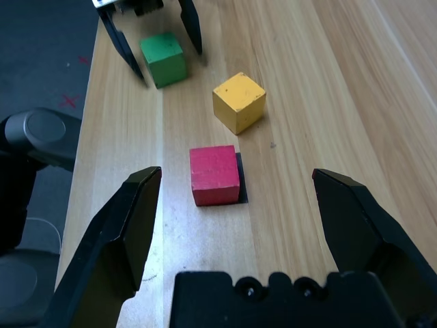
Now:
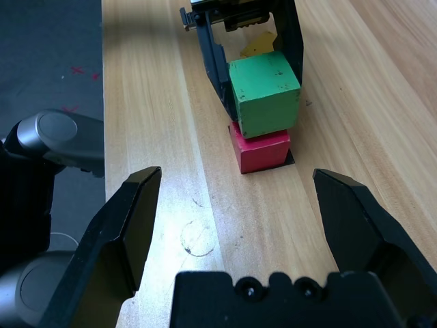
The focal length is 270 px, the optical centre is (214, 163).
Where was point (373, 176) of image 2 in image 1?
[316, 227]
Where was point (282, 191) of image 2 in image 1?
[230, 228]
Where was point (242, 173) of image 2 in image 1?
[197, 205]
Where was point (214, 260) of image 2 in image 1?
[155, 286]
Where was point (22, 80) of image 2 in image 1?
[30, 64]
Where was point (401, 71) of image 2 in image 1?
[365, 126]
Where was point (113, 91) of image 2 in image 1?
[94, 107]
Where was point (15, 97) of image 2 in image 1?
[21, 80]
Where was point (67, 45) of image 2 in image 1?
[79, 36]
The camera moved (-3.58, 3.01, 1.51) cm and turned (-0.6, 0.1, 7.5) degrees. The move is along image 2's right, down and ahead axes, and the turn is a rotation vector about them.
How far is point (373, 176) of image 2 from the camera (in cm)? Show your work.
Match in image 1: (316, 227)
Lens distortion: small
Corrected for the turn = (316, 227) rotated by (0.6, -0.1, -7.5) degrees = (323, 210)
Parallax in x = 323 - 373 = -50 px
Pixels from centre = 323 - 214 = 109 px
Depth = (focal length × move right - pixels from centre × move ahead) / parallax = (270 × (-3.58) - 109 × 1.51) / (-50) = (-966.6 - 164.59) / (-50) = -1131.19 / (-50) = 22.6 cm
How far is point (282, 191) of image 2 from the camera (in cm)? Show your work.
Match in image 1: (230, 228)
Lens distortion: small
Corrected for the turn = (230, 228) rotated by (0.6, -0.1, -7.5) degrees = (238, 222)
Parallax in x = 238 - 282 = -44 px
Pixels from centre = 238 - 214 = 24 px
Depth = (focal length × move right - pixels from centre × move ahead) / parallax = (270 × (-3.58) - 24 × 1.51) / (-44) = (-966.6 - 36.24) / (-44) = -1002.84 / (-44) = 22.8 cm
